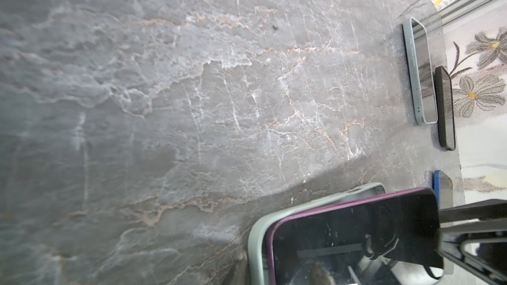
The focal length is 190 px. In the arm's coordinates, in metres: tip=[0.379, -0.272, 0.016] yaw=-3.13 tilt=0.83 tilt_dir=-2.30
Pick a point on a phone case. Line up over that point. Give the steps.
Phone case: at (372, 189)
Where the gripper would land: (272, 269)
Error right in the picture ≈ 0.119 m
Error up in the picture ≈ 0.035 m
Picture right, in the arm's axes = (cos(yaw), sin(yaw)) = (cos(-3.13), sin(-3.13)) = (-1.000, -0.012)
Picture up, in the arm's axes = (-sin(yaw), cos(yaw)) = (0.012, -1.000)
Move = error right × picture right + error up × picture up = 0.119 × (-1.000, -0.012) + 0.035 × (0.012, -1.000) = (-0.119, -0.036) m
New position = tip + move = (0.379, -0.272) + (-0.119, -0.036) = (0.260, -0.308) m
Distance to move = √((-0.119)² + (-0.036)²) = 0.124 m
Lined up before the move (within 0.02 m)? 0.124 ≥ 0.02, so no
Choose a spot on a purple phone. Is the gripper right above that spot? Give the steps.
Purple phone: at (370, 238)
Where the gripper would land: (272, 269)
Error right in the picture ≈ 0.067 m
Error up in the picture ≈ 0.007 m
Picture right, in the arm's axes = (cos(yaw), sin(yaw)) = (cos(-3.13), sin(-3.13)) = (-1.000, -0.012)
Picture up, in the arm's axes = (-sin(yaw), cos(yaw)) = (0.012, -1.000)
Move = error right × picture right + error up × picture up = 0.067 × (-1.000, -0.012) + 0.007 × (0.012, -1.000) = (-0.067, -0.008) m
New position = tip + move = (0.379, -0.272) + (-0.067, -0.008) = (0.312, -0.280) m
Distance to move = √((-0.067)² + (-0.008)²) = 0.067 m
Lined up (within 0.02 m)? 0.067 ≥ 0.02, so no
